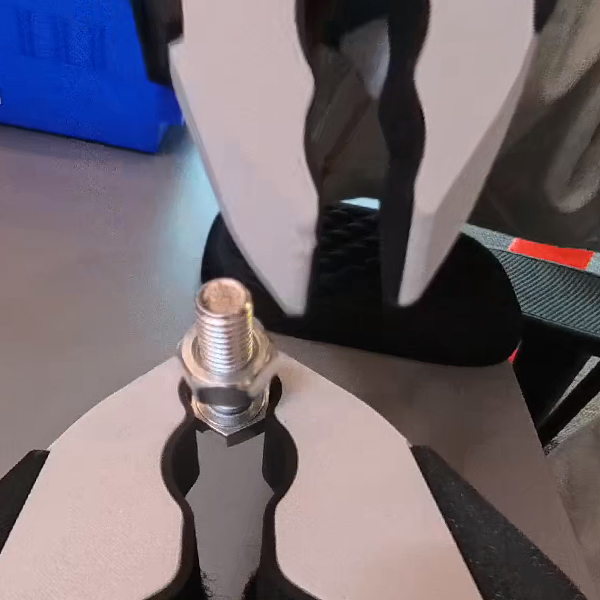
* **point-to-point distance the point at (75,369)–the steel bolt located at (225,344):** 6.6 inches
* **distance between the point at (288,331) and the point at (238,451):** 3.3 inches
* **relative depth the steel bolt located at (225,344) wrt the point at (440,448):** -6.2 inches
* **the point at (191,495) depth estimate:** 7.7 inches
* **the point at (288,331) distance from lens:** 11.2 inches
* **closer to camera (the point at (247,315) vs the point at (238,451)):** The point at (247,315)
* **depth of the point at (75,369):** 9.1 inches
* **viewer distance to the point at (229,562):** 7.0 inches
